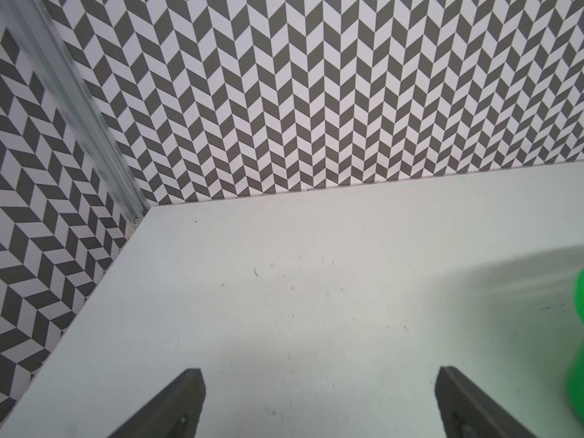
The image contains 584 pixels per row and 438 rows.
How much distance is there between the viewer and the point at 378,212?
1.271ft

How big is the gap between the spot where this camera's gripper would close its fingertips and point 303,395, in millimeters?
140

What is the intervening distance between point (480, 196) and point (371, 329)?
0.315 m

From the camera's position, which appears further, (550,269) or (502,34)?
(502,34)

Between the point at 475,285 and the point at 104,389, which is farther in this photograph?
the point at 475,285

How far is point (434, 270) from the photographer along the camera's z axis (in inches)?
11.33

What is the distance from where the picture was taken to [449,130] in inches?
17.99

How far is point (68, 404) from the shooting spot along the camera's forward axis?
0.217 m

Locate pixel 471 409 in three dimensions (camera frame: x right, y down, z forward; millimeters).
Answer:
(50, 50, 65)

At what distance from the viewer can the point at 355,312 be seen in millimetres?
255

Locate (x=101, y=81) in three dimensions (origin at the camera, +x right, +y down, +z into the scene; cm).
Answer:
(-27.5, -18.5, 37.0)

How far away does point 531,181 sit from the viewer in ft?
1.407

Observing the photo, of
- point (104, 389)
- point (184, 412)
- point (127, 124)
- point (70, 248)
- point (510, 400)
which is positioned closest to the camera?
point (184, 412)

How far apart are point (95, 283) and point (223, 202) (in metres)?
0.222

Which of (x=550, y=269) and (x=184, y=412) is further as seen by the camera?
(x=550, y=269)

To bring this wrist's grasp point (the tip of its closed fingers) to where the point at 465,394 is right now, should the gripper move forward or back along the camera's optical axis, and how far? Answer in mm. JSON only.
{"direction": "back", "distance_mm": 24}

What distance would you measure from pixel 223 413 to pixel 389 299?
18.8 cm

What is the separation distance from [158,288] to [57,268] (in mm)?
141

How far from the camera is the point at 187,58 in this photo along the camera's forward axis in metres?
0.369

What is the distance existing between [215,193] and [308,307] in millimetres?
306

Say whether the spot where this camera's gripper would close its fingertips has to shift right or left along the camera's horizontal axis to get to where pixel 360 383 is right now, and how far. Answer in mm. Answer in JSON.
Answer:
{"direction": "right", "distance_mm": 55}

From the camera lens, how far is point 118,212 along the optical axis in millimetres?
443

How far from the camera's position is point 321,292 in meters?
0.280

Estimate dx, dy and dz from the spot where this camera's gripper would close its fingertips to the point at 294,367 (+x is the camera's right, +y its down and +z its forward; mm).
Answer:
(-1, 74, 128)

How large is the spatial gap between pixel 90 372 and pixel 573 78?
2.613ft

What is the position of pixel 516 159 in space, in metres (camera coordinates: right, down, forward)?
(0.461, -0.115, 0.492)

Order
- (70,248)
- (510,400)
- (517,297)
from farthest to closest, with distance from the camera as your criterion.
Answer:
1. (70,248)
2. (517,297)
3. (510,400)
